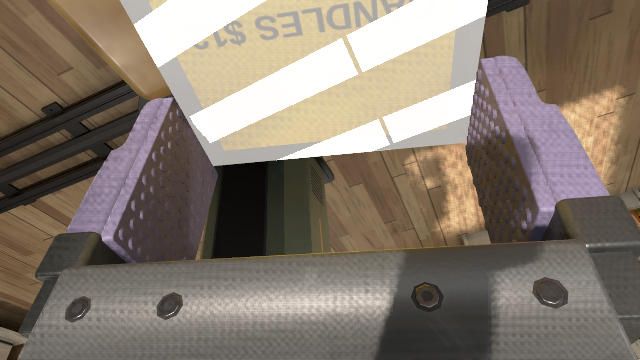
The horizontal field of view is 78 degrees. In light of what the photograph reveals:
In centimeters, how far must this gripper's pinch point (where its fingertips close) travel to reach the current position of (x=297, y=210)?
75.3

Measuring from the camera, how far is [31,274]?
191.0cm

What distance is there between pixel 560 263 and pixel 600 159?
184.7cm

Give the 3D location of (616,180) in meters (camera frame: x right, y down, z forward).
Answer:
(1.259, 0.002, 1.671)

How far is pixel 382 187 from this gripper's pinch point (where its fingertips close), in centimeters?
148.9

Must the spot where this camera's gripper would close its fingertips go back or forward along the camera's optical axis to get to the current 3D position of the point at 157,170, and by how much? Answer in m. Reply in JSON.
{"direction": "back", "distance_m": 0.021}

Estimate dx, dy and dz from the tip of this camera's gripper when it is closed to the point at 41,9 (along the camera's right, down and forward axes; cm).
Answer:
(-69.4, -40.5, 84.7)

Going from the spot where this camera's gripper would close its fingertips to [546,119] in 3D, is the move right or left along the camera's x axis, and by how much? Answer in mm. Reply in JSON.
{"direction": "right", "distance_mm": 49}

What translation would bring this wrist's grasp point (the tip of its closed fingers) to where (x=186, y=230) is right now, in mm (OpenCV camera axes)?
(-44, 34, -8)

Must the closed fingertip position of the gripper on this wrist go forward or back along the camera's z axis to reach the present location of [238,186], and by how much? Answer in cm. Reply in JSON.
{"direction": "forward", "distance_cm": 84.5}

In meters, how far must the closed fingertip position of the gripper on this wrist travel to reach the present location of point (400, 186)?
1.506

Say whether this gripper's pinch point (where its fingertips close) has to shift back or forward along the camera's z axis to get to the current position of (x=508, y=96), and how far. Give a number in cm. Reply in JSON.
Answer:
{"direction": "back", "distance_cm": 3.3}

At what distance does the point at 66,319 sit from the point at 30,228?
1958 millimetres

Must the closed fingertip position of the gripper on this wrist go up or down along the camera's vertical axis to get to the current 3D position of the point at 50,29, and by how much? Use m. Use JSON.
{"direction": "up", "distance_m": 0.371}

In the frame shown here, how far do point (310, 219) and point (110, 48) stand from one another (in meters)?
0.648

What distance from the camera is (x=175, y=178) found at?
0.119m

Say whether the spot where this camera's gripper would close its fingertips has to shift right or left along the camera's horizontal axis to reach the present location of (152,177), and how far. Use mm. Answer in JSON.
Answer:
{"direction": "left", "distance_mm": 48}

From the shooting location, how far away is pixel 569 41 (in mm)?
1150

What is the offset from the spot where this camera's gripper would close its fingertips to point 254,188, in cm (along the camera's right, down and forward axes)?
(-16.0, 3.8, 81.6)

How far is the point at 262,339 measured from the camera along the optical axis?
61mm
